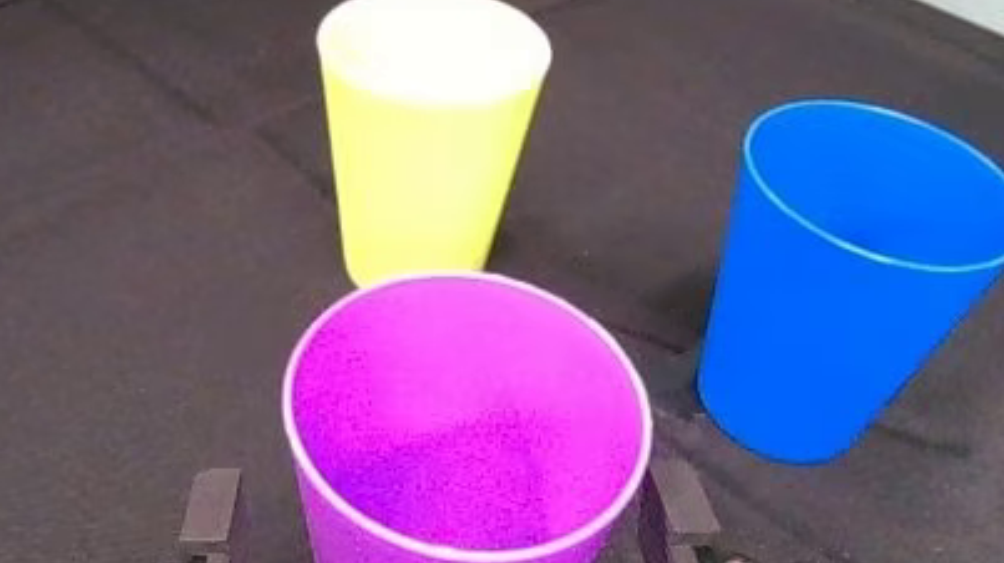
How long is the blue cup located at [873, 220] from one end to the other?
9.2 cm
